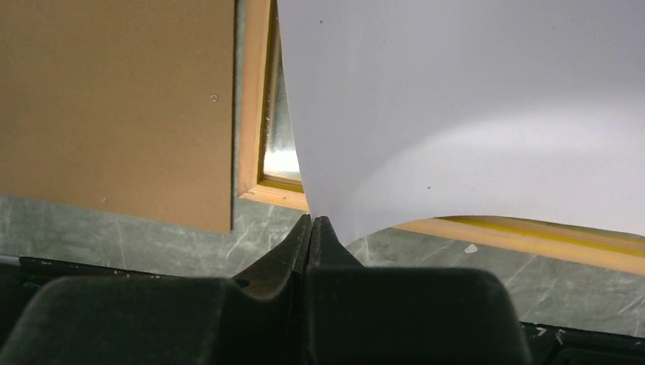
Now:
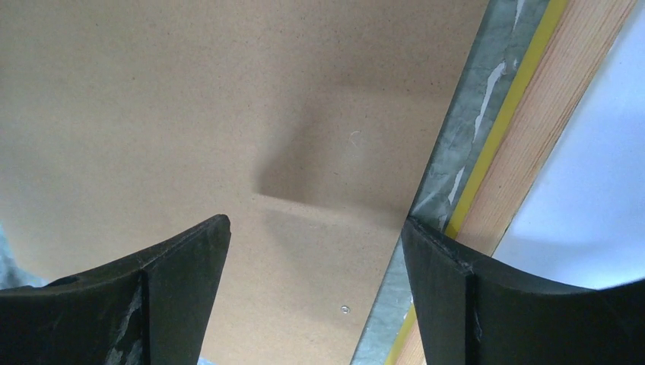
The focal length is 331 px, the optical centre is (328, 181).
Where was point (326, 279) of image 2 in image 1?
[199, 75]
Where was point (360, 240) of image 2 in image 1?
[214, 26]
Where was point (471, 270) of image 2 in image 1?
on the gripper
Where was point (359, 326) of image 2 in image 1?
[233, 115]
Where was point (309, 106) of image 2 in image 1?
out of view
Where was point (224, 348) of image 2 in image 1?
[133, 194]
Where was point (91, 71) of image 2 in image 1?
out of view
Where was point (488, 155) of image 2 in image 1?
out of view
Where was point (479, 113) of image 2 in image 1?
out of view
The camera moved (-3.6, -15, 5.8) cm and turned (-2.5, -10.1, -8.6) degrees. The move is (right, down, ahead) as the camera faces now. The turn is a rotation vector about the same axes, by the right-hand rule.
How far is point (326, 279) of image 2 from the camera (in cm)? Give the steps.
Same point in image 1: (199, 75)
Lens distortion: small
With the camera's turn undone = (199, 75) rotated by (2.5, 10.1, 8.6) degrees = (278, 51)
Shift in y = 51 - 279 = -228 px
Pixels from centre = 51 - 181 = -130 px
Depth = (focal length * move down - pixels from centre * move ahead) / shift = (331 * (-15) - (-130) * 5.8) / (-228) = (-4965 - (-754)) / (-228) = -4211 / (-228) = 18.5 cm
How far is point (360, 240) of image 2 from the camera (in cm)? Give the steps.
Same point in image 1: (214, 26)
Lens distortion: small
With the camera's turn undone = (214, 26) rotated by (2.5, 10.1, 8.6) degrees = (299, 3)
Shift in y = 3 - 240 = -237 px
Pixels from centre = 3 - 181 = -178 px
Depth = (focal length * move down - pixels from centre * move ahead) / shift = (331 * (-15) - (-178) * 5.8) / (-237) = (-4965 - (-1032.4)) / (-237) = -3932.6 / (-237) = 16.6 cm
